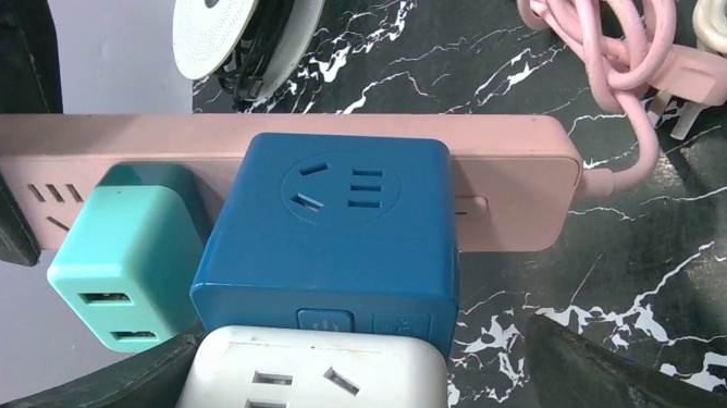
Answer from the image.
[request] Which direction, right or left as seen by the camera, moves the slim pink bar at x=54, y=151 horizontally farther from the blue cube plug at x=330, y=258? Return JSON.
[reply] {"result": "left"}
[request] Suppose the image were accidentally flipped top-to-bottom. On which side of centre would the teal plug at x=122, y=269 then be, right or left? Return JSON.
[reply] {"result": "left"}
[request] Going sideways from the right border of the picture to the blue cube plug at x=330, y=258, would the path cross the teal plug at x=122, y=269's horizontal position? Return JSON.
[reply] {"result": "no"}
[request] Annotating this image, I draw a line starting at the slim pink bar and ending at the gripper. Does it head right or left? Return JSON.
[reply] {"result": "right"}
